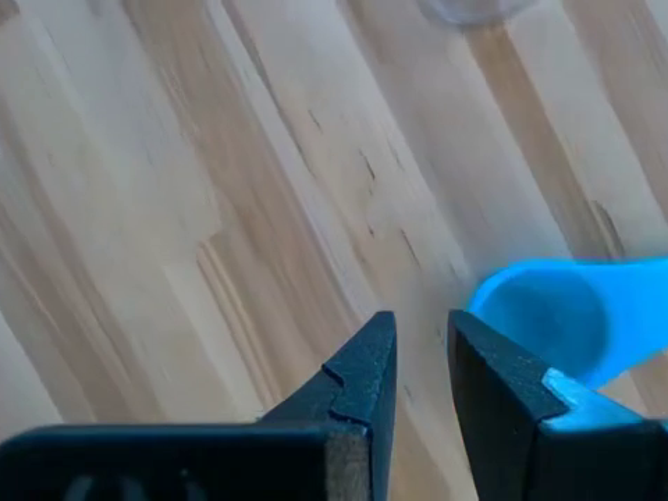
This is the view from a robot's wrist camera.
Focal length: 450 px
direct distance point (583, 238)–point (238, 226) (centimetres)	16.2
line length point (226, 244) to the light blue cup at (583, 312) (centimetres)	16.5
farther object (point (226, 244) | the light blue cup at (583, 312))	point (226, 244)
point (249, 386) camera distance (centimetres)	23.0
